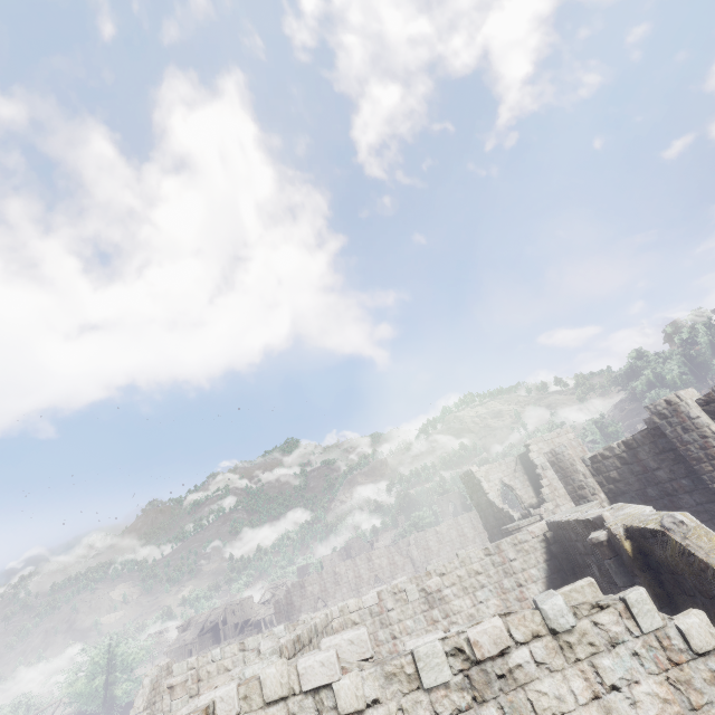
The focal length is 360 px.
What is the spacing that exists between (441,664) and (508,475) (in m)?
25.6

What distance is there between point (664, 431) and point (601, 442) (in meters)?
61.2

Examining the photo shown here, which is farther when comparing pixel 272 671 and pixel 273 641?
pixel 273 641

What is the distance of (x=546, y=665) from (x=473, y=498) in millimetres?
22737

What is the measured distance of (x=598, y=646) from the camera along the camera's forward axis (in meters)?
5.08

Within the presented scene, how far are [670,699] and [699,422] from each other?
35.5 ft

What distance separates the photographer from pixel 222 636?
55656 mm

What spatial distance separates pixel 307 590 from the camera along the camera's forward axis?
48.7 m

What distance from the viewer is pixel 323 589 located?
48312 mm

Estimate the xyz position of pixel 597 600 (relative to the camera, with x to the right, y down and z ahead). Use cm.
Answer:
(375, 380, 560)

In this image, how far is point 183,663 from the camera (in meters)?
13.5

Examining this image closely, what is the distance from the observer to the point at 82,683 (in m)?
50.4

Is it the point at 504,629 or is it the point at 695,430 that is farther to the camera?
the point at 695,430

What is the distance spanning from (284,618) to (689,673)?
54.4 metres

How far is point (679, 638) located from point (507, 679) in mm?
2472

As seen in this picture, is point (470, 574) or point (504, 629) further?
point (470, 574)

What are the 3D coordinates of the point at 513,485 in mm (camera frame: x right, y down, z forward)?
(12009, 9857, 27547)

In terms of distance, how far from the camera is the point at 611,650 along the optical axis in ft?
16.5

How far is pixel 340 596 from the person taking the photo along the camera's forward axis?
47594mm

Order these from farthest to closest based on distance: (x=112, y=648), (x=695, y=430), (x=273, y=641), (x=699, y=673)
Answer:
(x=112, y=648) → (x=695, y=430) → (x=273, y=641) → (x=699, y=673)

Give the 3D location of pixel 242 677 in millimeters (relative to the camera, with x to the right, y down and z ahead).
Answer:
(-1876, 5242, 5855)

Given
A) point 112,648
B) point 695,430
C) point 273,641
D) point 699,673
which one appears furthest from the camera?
point 112,648

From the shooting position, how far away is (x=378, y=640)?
1305cm
